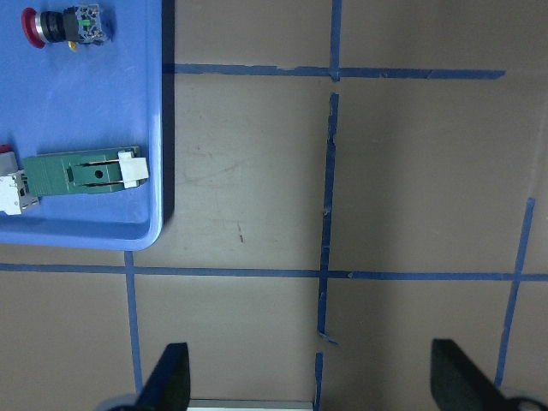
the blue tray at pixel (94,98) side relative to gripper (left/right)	left
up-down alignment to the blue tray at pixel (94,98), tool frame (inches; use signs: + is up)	5.7
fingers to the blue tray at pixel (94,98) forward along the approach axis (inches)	11.6
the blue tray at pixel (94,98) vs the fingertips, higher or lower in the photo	higher
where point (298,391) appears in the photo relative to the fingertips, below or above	below
